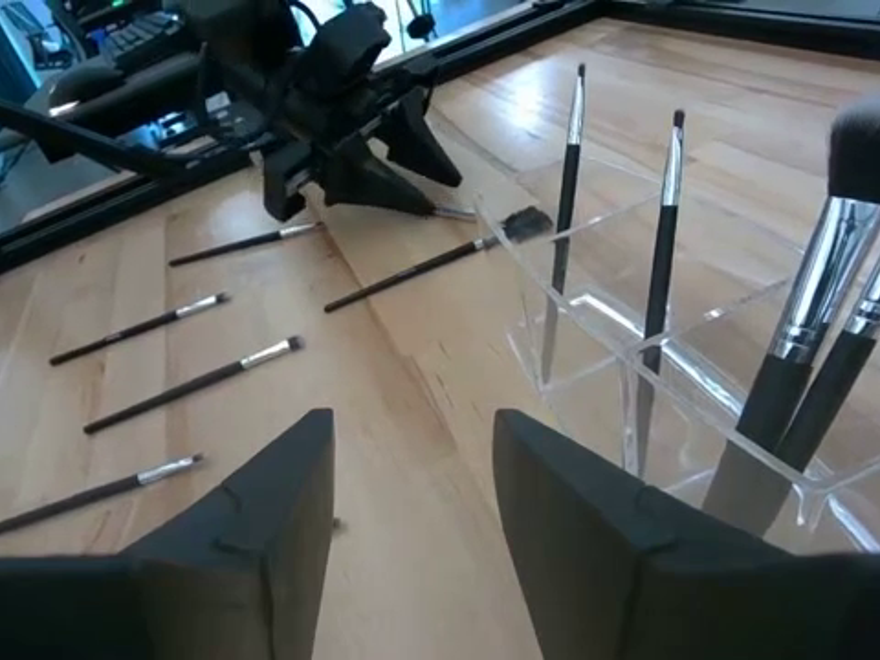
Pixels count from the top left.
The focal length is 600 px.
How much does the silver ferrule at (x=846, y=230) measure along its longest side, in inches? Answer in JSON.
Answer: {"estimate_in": 1.8}
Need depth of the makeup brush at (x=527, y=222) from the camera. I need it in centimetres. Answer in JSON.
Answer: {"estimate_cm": 38.5}
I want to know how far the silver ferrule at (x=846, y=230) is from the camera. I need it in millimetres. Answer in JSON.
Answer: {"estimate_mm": 160}
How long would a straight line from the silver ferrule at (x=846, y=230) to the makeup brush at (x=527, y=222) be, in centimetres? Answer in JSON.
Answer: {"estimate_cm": 23.0}
